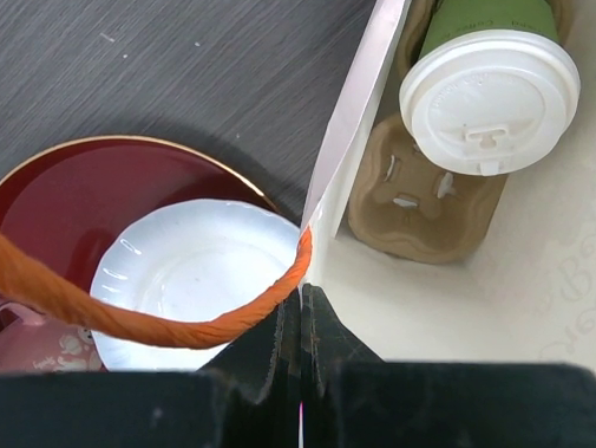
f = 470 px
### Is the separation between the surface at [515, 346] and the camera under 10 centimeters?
Nope

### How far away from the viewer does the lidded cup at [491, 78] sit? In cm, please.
Close to 20.1 centimeters.

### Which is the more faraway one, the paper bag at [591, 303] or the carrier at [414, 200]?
The carrier, by depth.

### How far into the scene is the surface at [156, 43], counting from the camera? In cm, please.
The depth is 34.9 centimeters.

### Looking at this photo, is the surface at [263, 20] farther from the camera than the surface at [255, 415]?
Yep

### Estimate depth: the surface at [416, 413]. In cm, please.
The camera is 3.2 centimeters from the surface at [416, 413].

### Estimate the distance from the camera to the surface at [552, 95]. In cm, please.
Somewhere near 19.8 centimeters.

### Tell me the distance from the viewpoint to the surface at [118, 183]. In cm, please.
It's roughly 37.7 centimeters from the lens.

